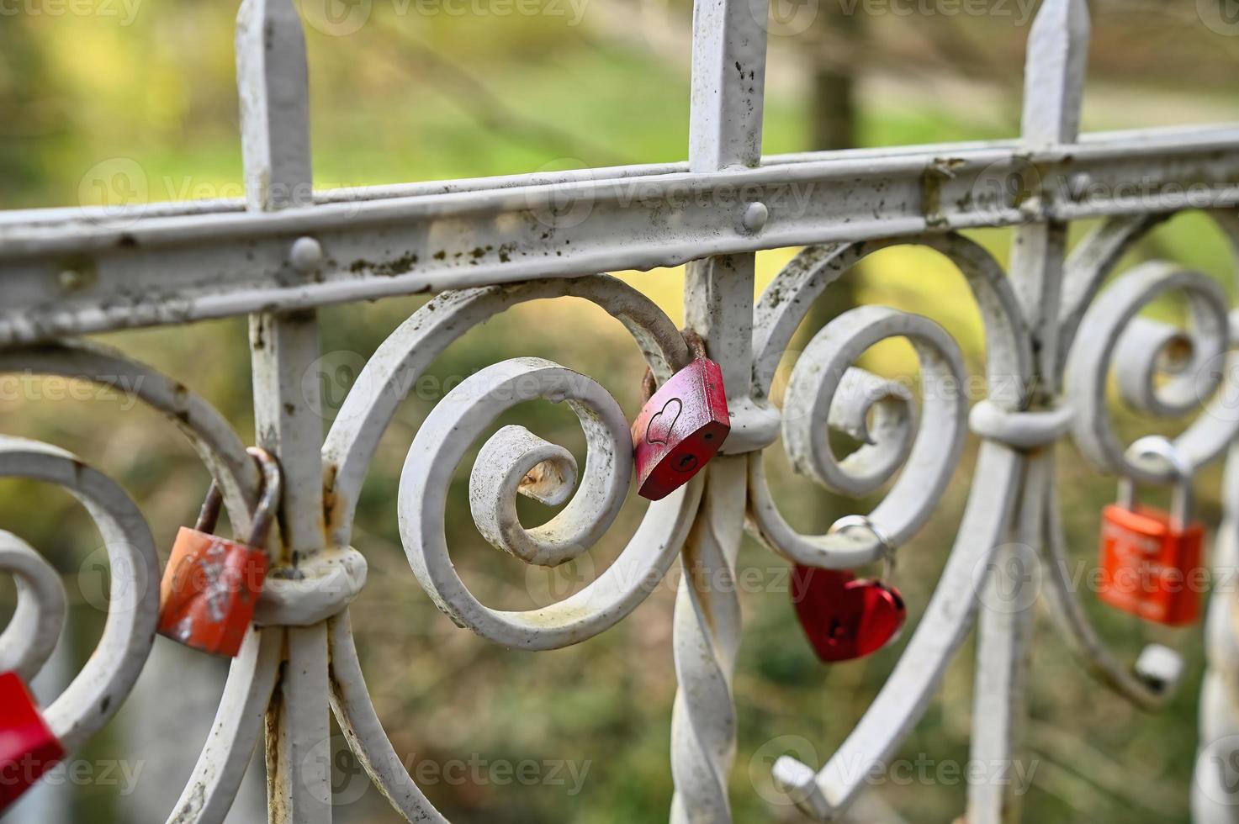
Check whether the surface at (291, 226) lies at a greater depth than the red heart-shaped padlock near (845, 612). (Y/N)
N
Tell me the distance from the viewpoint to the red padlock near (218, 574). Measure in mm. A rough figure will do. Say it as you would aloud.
four hundred sixty-nine millimetres
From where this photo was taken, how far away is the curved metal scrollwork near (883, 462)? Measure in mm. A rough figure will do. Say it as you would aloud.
five hundred eighty-two millimetres
